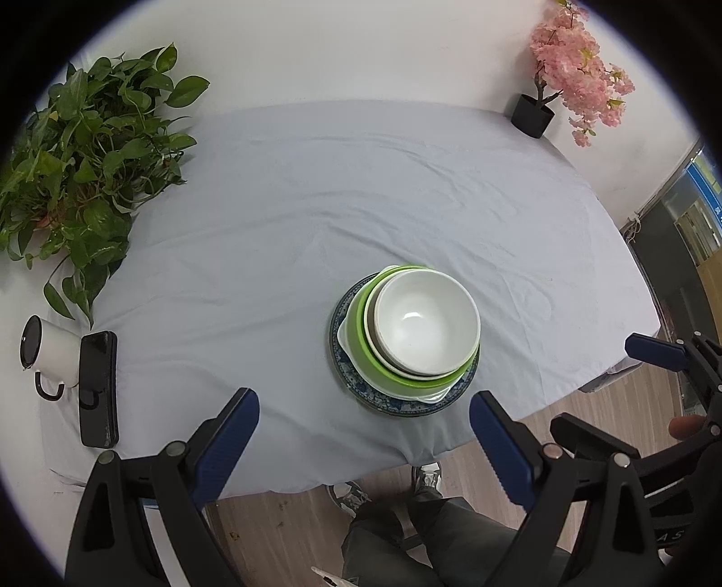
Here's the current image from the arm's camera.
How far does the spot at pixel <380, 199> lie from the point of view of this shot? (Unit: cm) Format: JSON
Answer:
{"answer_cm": 41.7}
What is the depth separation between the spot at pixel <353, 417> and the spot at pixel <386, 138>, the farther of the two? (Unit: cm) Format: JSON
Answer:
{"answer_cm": 20.9}
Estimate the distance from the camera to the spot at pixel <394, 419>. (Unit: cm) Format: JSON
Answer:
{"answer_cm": 29.0}
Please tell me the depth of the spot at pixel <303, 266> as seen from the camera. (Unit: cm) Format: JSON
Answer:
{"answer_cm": 35.6}
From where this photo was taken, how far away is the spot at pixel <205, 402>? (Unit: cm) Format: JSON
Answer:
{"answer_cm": 27.5}
